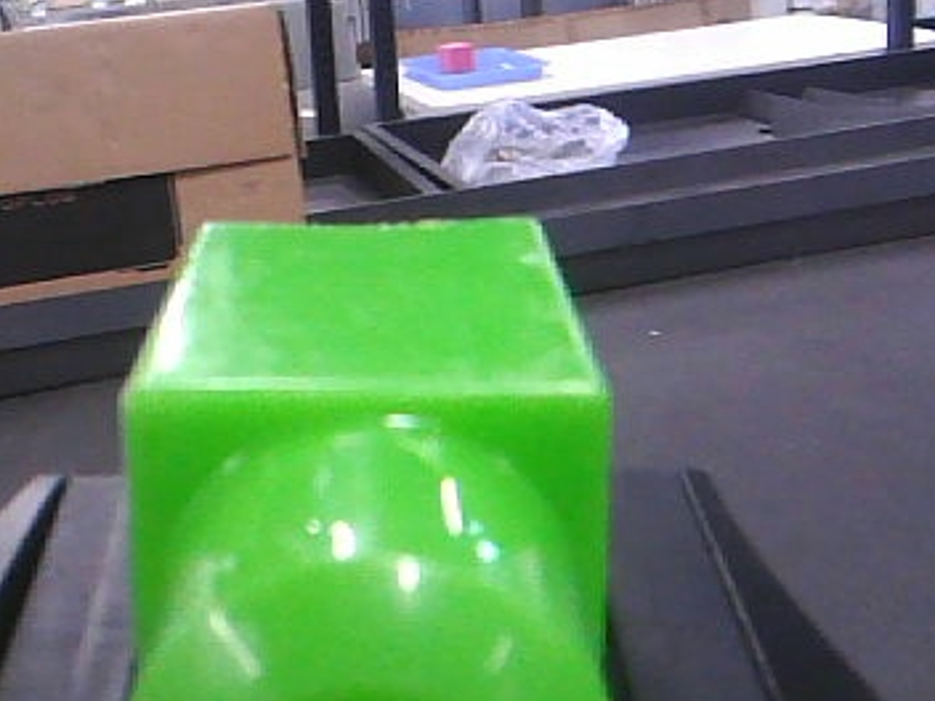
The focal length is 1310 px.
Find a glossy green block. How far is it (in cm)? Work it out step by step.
Location: (365, 378)
Edges: (131, 549), (609, 549)
Apparent span = 609 − 131 = 478 px
Physical span ≈ 3.2 cm
Depth = focal length × physical span ÷ apparent span = 1310 × 3.2 ÷ 478 = 8.8 cm
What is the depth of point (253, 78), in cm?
104.6
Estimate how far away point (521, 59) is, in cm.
250.6
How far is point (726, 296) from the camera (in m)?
1.106
